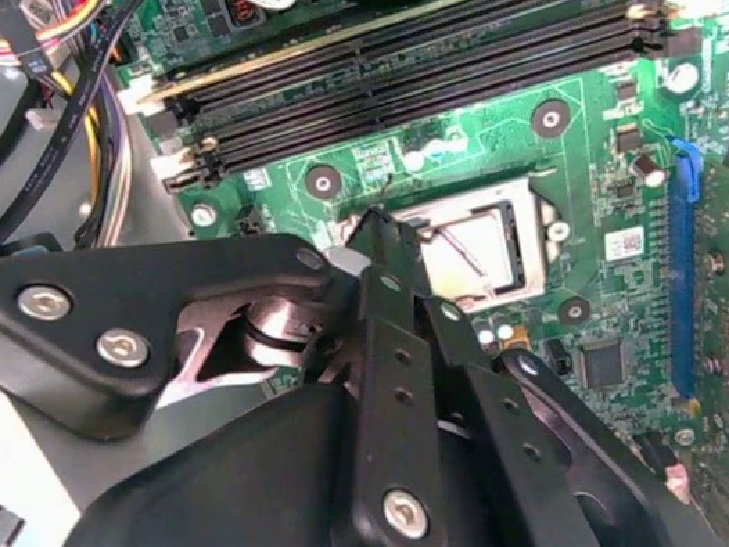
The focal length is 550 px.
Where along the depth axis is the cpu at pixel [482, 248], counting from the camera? About 19cm.
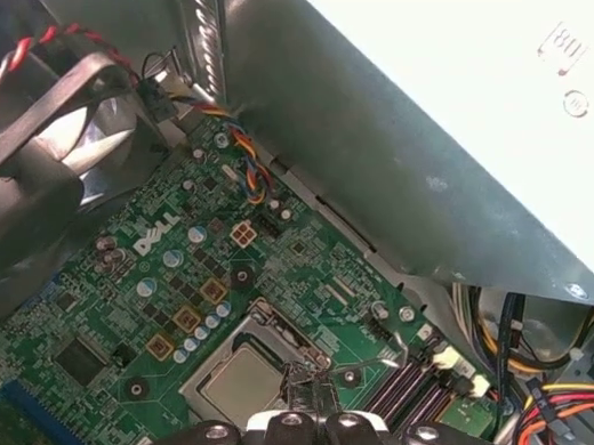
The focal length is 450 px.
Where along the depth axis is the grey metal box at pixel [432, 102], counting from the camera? About 10cm.
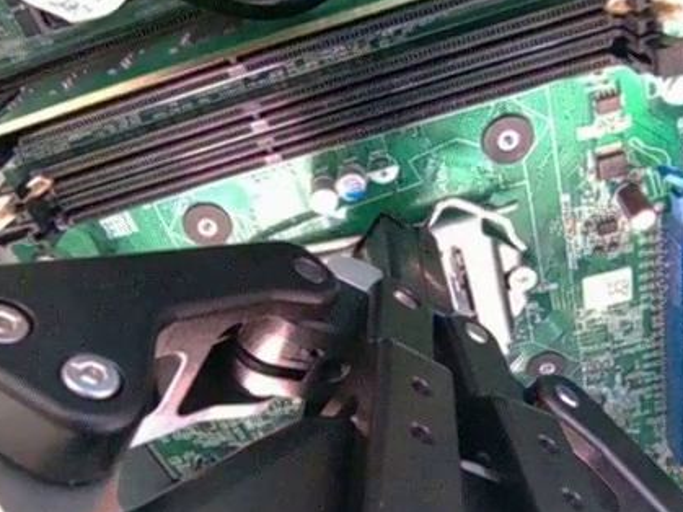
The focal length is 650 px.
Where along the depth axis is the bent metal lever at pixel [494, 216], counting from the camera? About 16cm.
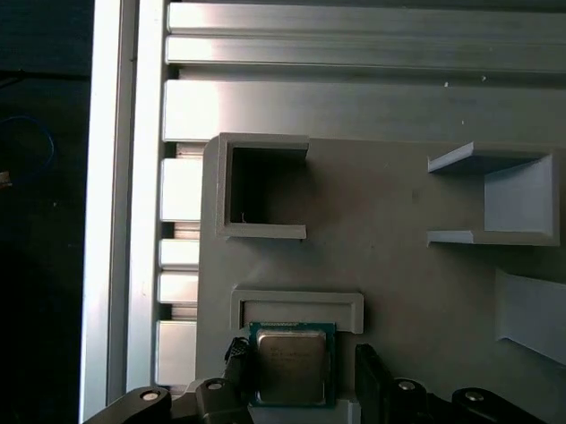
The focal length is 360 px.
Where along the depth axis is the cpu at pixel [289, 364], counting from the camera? About 15cm.
